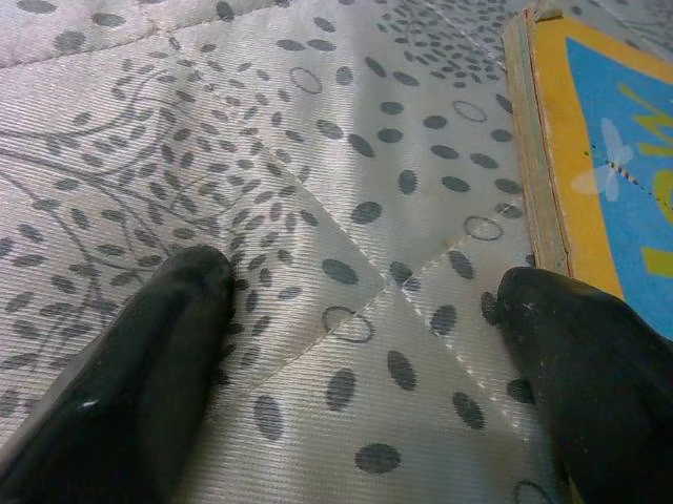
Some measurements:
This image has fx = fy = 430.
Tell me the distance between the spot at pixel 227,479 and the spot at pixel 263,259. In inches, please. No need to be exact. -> 2 in or so.
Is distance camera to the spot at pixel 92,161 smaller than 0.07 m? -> no
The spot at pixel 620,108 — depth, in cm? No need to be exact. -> It's 14 cm away.
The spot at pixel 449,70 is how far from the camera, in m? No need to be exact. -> Approximately 0.14 m.
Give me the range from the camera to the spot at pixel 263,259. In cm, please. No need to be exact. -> I'd say 10 cm.
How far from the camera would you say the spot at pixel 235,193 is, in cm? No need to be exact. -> Somewhere near 11 cm.
